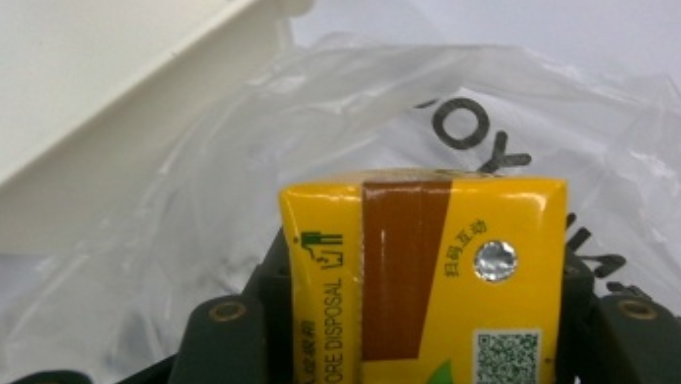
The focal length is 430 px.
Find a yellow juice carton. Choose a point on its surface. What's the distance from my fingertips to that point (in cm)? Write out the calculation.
Where the fingertips would meet: at (416, 251), depth ≈ 11.2 cm
Yellow juice carton: at (426, 249), depth ≈ 6.9 cm
Ahead = object depth − fingertip depth = 6.9 − 11.2 = -4.3 cm
Right of the fingertips ≈ -0.2 cm
Down from the fingertips ≈ -0.3 cm
Straight-line distance = √(ahead² + right² + down²) = √((-4.3)² + (-0.2)² + (-0.3)²) = 4.3 cm
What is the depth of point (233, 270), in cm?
20.5
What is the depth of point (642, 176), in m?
0.17
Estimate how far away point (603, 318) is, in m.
0.07
